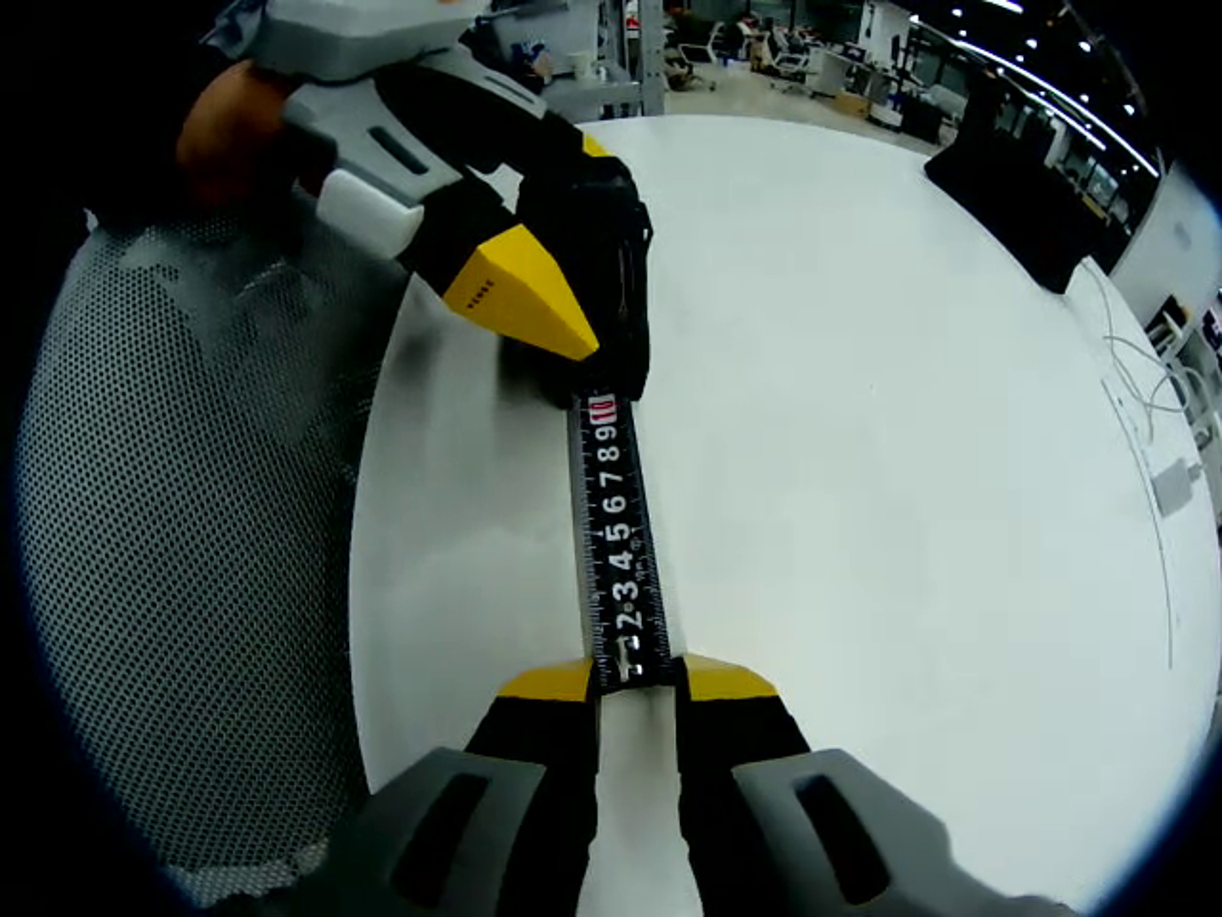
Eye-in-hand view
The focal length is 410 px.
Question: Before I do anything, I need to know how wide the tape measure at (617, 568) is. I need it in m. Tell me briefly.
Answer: A gripper closing on the tape measure at (617, 568) needs an opening of about 0.025 metres.

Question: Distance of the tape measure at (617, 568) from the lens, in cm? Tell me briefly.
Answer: The camera is separated from the tape measure at (617, 568) by 12.9 centimetres.

